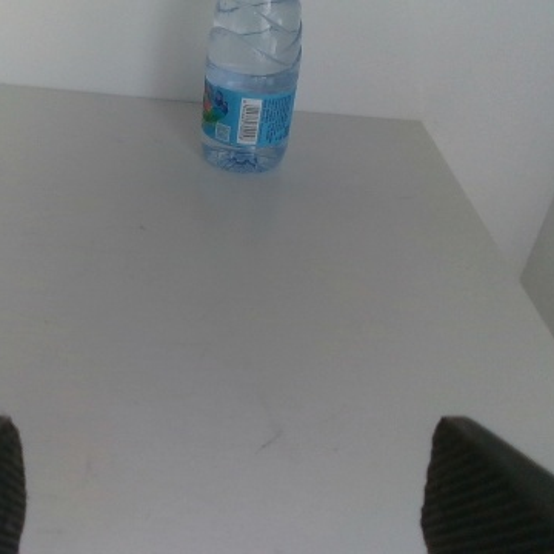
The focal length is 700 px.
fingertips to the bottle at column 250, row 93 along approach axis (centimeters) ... 39.3
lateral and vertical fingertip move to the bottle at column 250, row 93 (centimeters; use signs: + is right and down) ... [3.2, -2.3]
